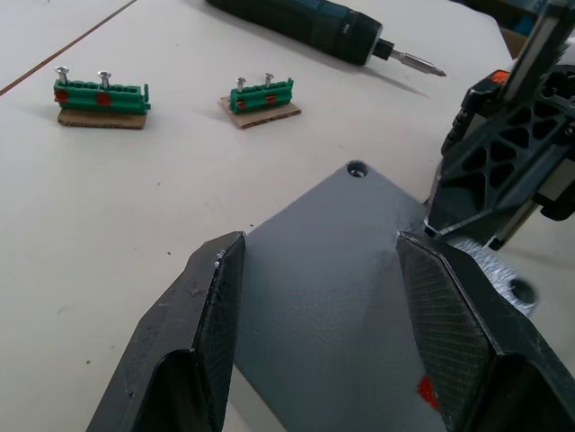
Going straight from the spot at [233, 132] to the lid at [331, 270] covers 155 millimeters.
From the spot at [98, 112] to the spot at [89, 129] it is 11 millimeters.
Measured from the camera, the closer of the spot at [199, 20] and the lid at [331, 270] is the lid at [331, 270].
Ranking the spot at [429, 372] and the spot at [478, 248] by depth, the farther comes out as the spot at [478, 248].
